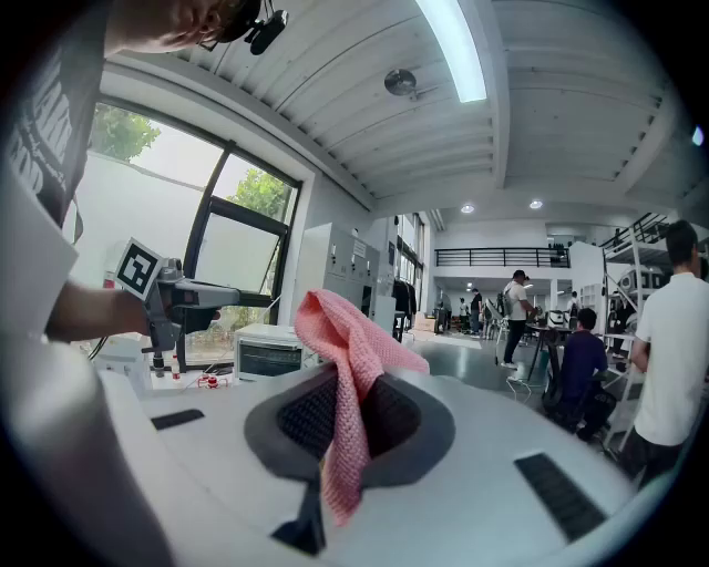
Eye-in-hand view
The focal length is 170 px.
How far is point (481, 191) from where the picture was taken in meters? 1.64 m
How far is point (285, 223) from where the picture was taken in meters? 1.83 m
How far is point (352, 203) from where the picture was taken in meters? 2.33 m
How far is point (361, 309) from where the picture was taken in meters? 1.81 m
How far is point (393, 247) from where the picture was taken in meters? 3.49 m
